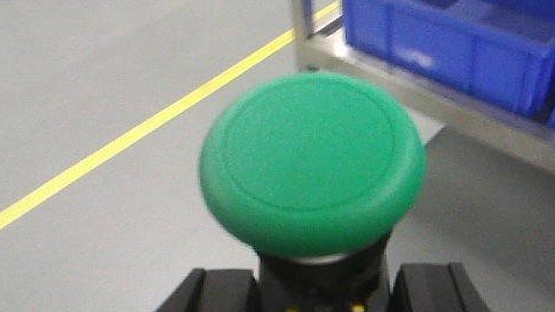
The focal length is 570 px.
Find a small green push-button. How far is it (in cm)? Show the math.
Location: (312, 162)
Endpoints: (200, 178), (424, 150)
Size in the image = √((424 - 200)² + (178 - 150)²) = 226 px
Real size ≈ 3.9 cm
Distance from the camera = focal length × real size / size in the image = 570 × 3.9 / 226 = 9.8 cm
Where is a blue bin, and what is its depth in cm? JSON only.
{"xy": [470, 5], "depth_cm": 131.4}
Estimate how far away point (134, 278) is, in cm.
129.8
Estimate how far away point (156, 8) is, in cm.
224.8
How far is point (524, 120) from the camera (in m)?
1.004
